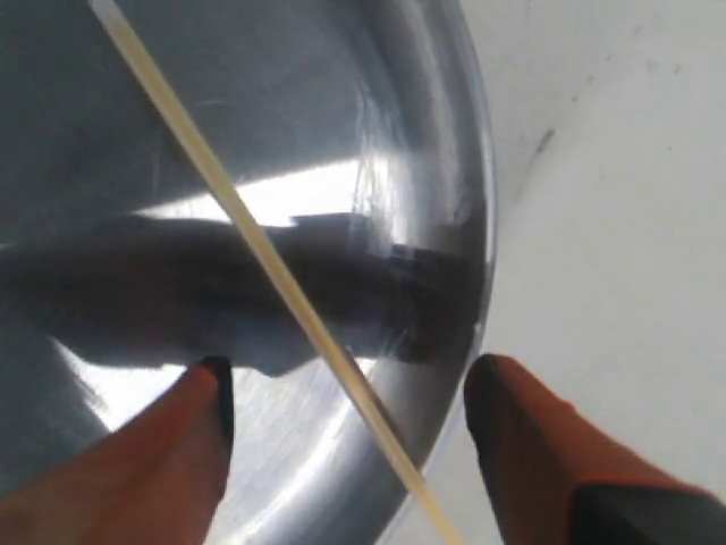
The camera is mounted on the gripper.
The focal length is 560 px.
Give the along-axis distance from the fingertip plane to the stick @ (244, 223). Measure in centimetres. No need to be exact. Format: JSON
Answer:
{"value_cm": 3}
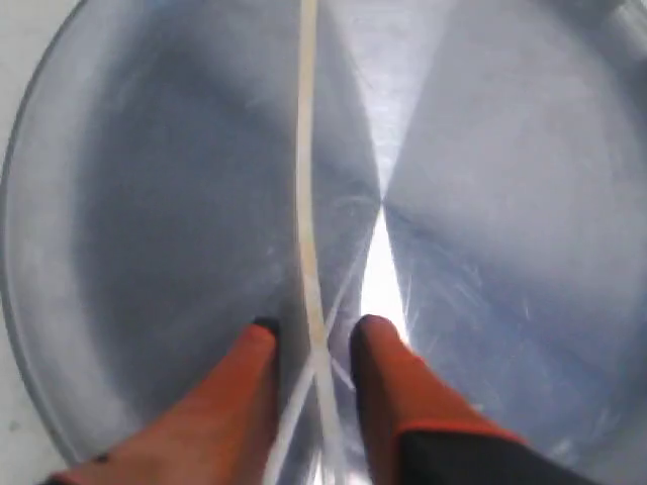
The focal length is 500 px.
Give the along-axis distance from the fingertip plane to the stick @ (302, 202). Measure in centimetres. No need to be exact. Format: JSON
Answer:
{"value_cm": 7}
